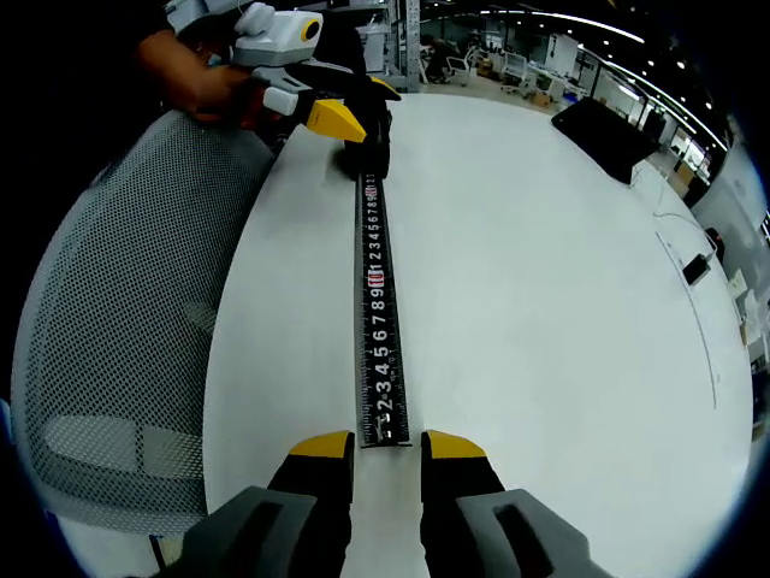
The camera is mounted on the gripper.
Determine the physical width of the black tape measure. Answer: 24 millimeters.
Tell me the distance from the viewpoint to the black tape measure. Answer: 139 millimeters.
